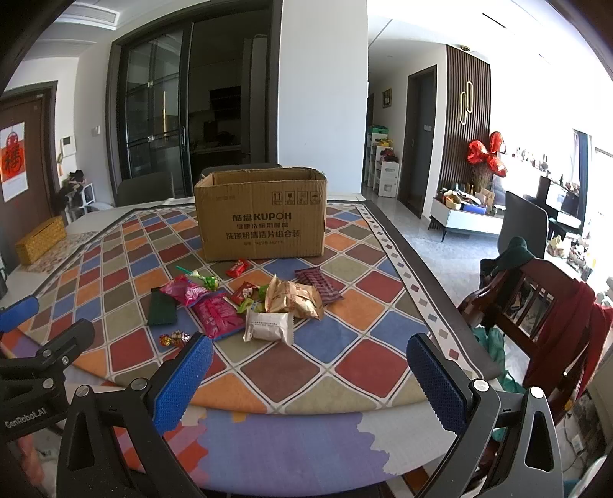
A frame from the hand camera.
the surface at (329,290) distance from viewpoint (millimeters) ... 357
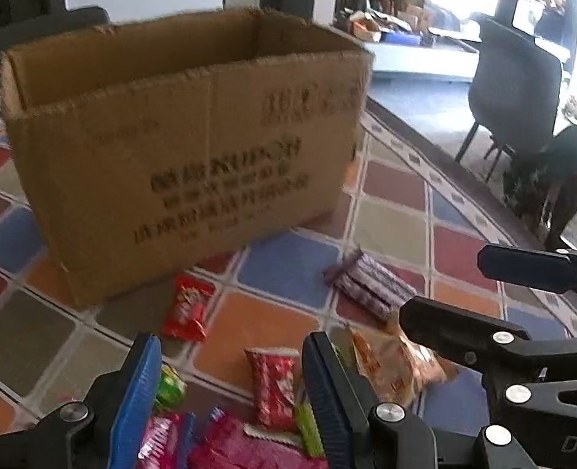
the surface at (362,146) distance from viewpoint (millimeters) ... 436
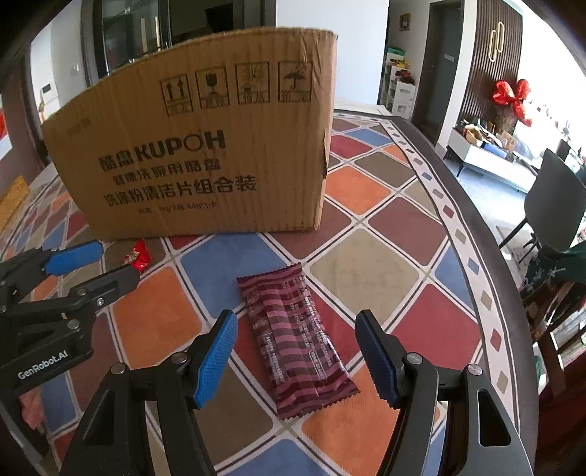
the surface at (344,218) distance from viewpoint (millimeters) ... 200
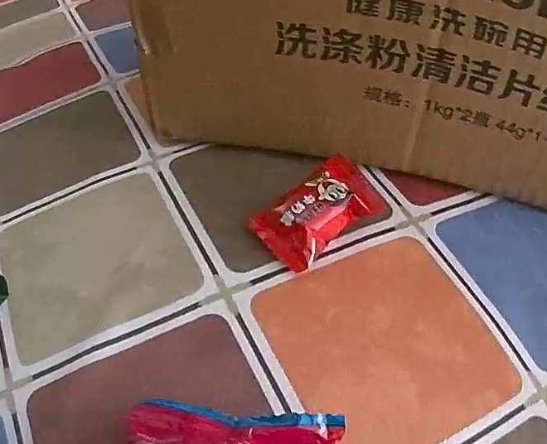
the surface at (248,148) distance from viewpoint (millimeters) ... 210
